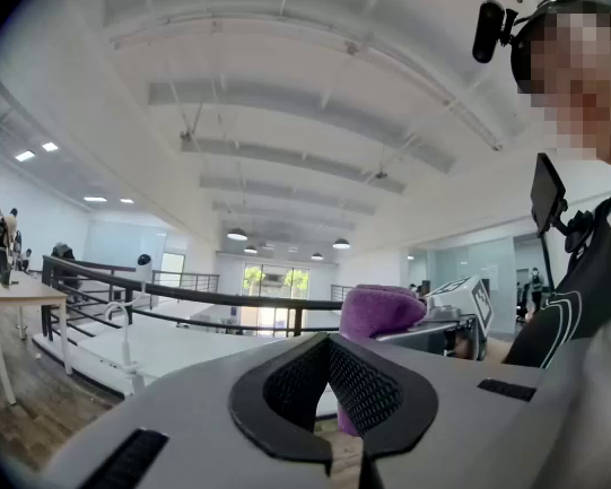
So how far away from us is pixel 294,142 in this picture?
131.2 inches
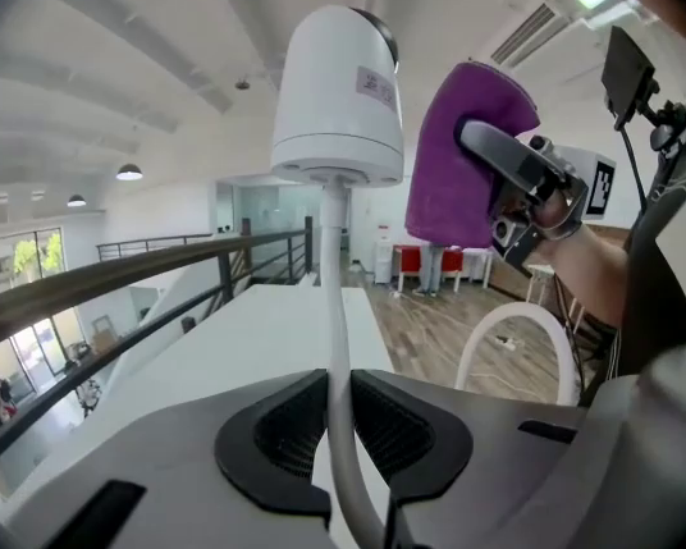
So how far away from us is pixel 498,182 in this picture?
5.5 inches
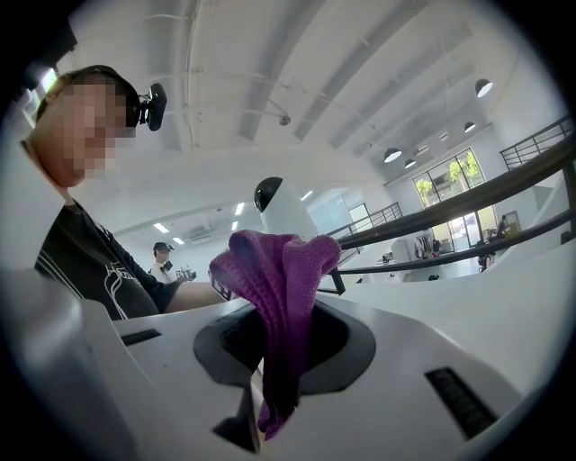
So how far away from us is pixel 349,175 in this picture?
182.8 inches
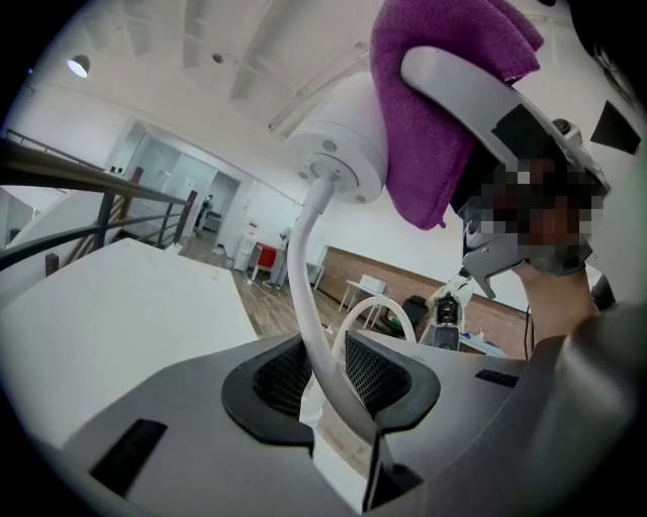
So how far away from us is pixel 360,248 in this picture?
155.7 inches
